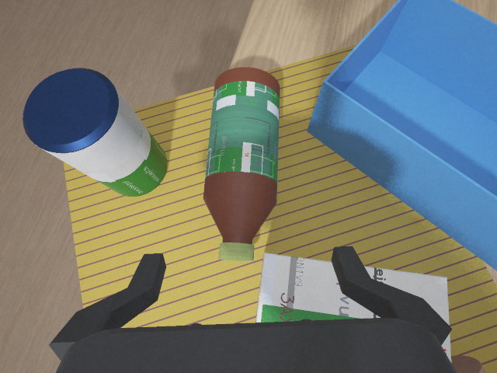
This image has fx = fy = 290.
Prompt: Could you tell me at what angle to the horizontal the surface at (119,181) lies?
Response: approximately 90 deg

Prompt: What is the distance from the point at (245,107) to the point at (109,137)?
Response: approximately 0.112 meters

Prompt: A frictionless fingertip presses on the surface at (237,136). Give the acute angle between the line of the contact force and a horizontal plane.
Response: approximately 84 deg

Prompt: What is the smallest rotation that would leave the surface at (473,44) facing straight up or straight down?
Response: approximately 90 deg

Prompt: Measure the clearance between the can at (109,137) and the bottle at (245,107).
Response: approximately 0.048 meters

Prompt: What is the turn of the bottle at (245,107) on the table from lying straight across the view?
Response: approximately 87 deg

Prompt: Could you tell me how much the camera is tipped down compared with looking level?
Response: approximately 73 deg

